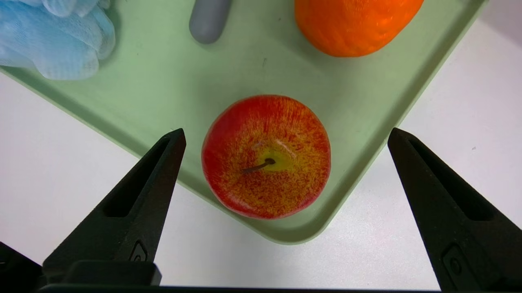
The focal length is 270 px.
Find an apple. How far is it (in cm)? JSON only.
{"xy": [265, 151], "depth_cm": 13.8}
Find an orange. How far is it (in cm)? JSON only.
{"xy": [348, 27], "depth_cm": 13.8}
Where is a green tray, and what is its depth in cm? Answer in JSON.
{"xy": [169, 80], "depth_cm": 20.5}
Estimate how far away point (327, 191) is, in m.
0.210
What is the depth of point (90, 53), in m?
0.171
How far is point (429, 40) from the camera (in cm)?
19.3
